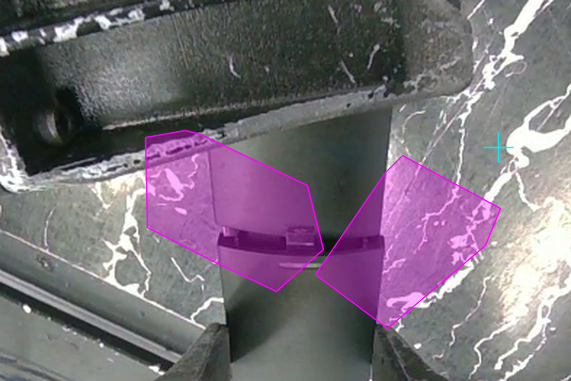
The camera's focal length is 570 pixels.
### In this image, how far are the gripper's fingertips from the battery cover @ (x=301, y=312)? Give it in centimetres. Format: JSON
{"value_cm": 1.3}

